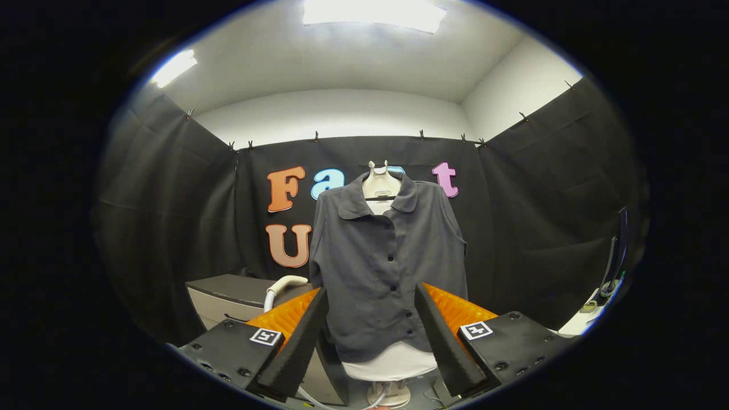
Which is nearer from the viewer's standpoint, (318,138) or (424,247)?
(424,247)

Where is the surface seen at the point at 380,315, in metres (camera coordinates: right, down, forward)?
(0.030, 0.340, 0.412)

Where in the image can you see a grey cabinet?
(227,294)

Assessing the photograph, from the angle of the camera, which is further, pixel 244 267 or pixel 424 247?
pixel 244 267

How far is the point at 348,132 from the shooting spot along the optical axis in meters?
1.49

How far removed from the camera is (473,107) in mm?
1606

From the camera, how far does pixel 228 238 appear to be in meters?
0.99

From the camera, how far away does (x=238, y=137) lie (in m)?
1.42

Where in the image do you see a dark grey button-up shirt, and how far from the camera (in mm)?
[387, 262], 463 mm

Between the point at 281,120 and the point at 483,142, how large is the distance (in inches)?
75.17

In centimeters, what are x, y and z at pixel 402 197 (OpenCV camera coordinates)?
(9.7, -3.1, 52.9)

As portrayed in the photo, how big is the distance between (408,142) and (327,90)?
1.27 meters

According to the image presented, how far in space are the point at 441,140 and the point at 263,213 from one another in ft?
4.87

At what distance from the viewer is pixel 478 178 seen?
3.962 ft

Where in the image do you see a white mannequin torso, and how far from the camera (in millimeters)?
[380,185], 564 millimeters

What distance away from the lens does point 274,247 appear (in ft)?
3.62

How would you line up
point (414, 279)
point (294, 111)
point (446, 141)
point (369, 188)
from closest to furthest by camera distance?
point (414, 279) → point (369, 188) → point (446, 141) → point (294, 111)

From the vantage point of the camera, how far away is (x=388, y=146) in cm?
128.2

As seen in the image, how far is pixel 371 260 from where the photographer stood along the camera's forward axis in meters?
0.47

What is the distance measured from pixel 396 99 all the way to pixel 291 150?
1.30 metres
